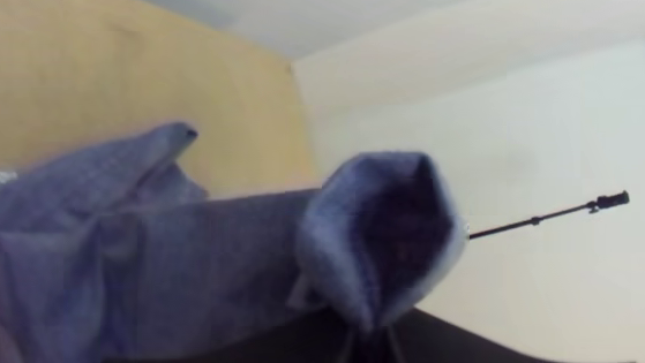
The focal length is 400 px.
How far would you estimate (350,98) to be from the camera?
1.369 m

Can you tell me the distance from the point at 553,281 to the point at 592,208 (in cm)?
73.9

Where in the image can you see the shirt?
[132, 264]

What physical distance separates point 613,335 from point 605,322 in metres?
0.101

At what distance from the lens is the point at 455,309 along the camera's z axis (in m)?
1.695

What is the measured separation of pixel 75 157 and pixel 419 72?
46.93 inches

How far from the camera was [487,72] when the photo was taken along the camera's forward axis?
1434 mm

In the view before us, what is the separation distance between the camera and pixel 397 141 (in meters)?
1.712

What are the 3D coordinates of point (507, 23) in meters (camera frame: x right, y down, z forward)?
(0.481, -0.433, 0.925)

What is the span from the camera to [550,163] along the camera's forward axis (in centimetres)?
150.5

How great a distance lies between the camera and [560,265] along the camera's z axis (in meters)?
1.519

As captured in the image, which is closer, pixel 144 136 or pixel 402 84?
pixel 144 136

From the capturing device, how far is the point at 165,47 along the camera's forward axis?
308mm

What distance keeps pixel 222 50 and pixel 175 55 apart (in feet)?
0.254

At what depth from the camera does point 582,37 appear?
117.1 centimetres

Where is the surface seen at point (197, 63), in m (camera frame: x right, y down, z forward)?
(-0.117, -0.109, 0.347)

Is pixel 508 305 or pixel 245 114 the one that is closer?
pixel 245 114

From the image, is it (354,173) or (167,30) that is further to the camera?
(167,30)
